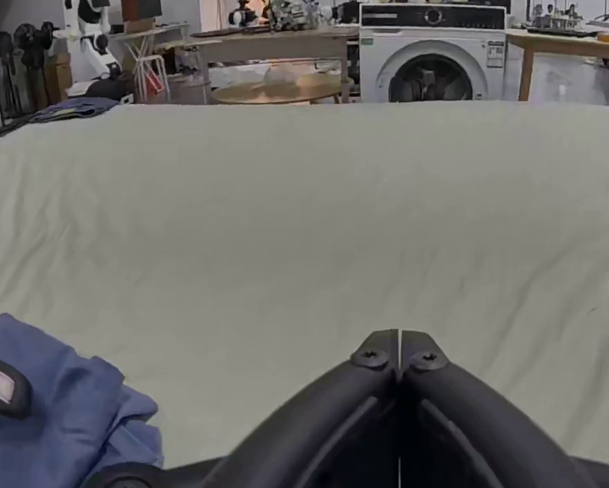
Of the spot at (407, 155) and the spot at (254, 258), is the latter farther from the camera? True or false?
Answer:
false
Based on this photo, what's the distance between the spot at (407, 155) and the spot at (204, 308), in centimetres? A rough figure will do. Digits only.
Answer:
45
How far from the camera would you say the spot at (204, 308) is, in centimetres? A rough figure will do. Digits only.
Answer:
40
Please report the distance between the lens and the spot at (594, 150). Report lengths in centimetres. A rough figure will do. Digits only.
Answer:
61
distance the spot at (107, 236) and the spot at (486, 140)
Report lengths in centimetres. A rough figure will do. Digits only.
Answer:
69
